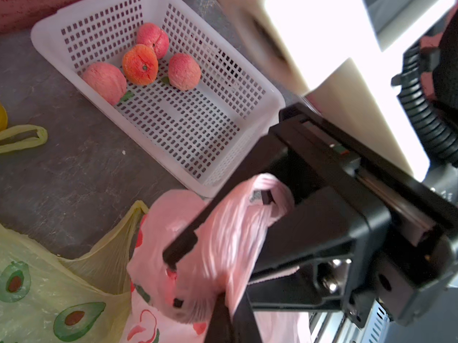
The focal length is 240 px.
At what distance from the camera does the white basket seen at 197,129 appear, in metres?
0.49 m

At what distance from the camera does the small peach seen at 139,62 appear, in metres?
0.43 m

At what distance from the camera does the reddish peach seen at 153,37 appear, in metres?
0.47 m

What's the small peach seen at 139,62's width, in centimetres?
6 cm

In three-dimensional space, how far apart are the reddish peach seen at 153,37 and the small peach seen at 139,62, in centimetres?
7 cm

